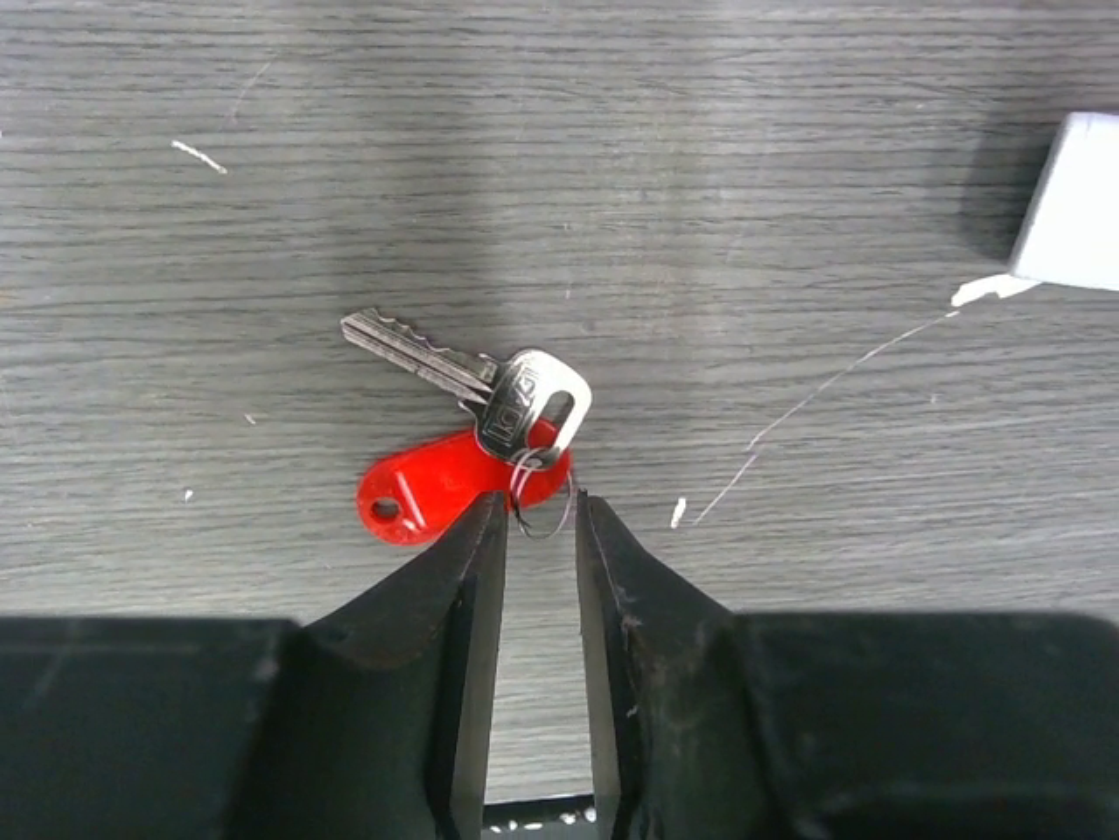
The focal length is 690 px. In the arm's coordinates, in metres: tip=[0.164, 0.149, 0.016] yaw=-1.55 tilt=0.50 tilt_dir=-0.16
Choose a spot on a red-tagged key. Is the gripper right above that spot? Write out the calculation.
Red-tagged key: pixel (413, 490)
Spot straight below the gripper: (538, 501)
Gap right in the picture ≈ -0.027 m
Gap up in the picture ≈ 0.005 m
Picture right, in the arm's axes = (cos(yaw), sin(yaw)) = (cos(-1.55), sin(-1.55)) = (0.021, -1.000)
Picture up, in the arm's axes = (-sin(yaw), cos(yaw)) = (1.000, 0.021)
Move = gap right × picture right + gap up × picture up = -0.027 × (0.021, -1.000) + 0.005 × (1.000, 0.021) = (0.004, 0.027) m
Target = tip + move = (0.164, 0.149) + (0.004, 0.027) = (0.168, 0.176) m
Length of the move = √(0.004² + 0.027²) = 0.027 m
Lined up (within 0.02 m)? 0.027 ≥ 0.02, so no
